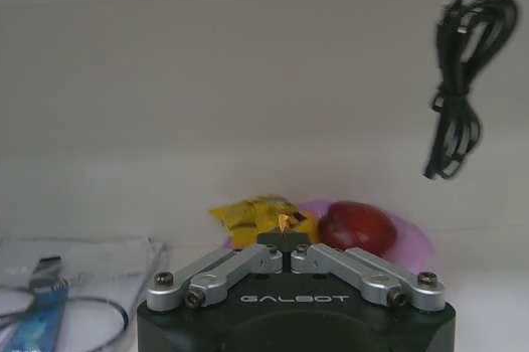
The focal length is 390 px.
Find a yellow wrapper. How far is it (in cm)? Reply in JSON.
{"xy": [255, 215], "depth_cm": 43.2}
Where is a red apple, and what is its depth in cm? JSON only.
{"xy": [357, 225], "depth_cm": 42.0}
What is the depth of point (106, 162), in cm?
51.6
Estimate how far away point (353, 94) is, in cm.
49.3
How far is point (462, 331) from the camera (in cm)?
35.5
